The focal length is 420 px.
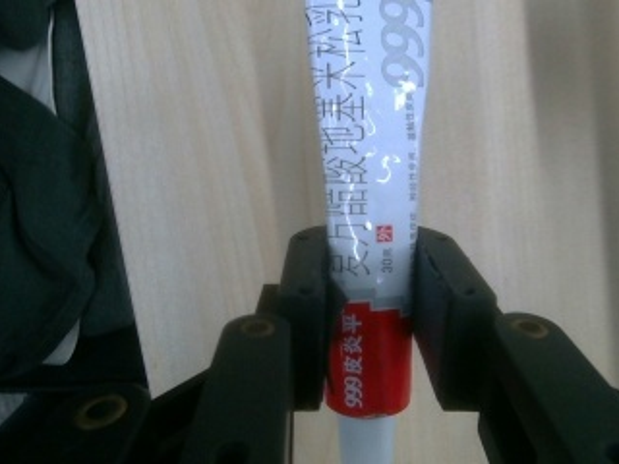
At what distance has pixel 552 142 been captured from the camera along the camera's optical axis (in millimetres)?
152

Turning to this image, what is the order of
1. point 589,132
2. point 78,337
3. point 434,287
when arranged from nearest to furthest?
point 434,287
point 589,132
point 78,337

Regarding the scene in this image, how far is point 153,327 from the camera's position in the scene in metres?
0.17

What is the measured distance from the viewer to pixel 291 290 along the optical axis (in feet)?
0.25

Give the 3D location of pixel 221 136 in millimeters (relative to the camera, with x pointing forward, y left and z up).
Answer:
(157, 32, 35)

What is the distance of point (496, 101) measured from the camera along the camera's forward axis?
0.494ft

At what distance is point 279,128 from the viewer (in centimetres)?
15.6

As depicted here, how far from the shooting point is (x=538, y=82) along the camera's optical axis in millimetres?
149

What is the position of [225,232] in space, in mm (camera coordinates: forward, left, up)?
(162, 32, 0)

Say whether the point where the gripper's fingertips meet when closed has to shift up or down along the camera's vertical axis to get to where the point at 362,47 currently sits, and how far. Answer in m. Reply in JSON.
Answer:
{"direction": "up", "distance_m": 0.039}

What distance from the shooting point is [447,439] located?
170 mm

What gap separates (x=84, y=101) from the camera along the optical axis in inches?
9.84

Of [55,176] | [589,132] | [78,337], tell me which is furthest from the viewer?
[78,337]

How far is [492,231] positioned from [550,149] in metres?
0.04

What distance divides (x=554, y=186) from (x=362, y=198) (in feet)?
0.36

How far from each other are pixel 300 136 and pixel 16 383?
0.28 metres

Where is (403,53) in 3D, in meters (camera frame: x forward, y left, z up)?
(0.074, -0.017, 0.032)

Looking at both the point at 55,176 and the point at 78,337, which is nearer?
the point at 55,176

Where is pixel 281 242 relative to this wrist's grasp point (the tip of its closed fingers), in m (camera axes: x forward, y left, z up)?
(0.049, 0.024, 0.002)

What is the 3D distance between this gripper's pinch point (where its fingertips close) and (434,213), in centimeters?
5.8

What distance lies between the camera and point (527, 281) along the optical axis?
6.28 inches

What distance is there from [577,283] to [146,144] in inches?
6.82

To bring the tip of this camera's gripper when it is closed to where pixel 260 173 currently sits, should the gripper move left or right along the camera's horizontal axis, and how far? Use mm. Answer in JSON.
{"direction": "left", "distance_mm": 32}

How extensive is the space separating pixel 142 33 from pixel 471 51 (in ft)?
0.39

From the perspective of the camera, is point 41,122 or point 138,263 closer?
point 138,263

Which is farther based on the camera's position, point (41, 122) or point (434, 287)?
point (41, 122)

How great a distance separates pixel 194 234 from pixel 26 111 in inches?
6.46
